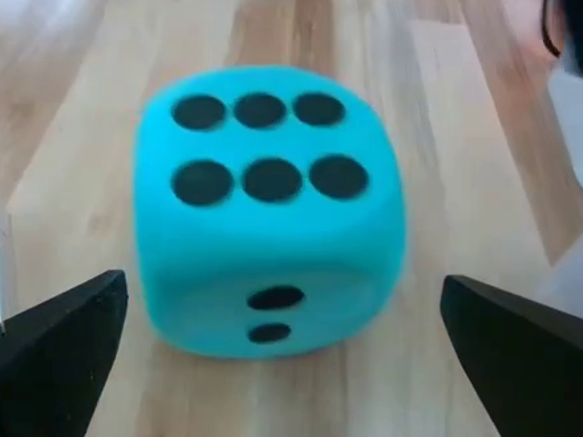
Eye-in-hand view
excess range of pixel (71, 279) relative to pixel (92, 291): 91mm.
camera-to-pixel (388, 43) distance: 316mm.
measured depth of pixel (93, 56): 270mm.
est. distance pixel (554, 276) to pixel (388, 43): 191mm.
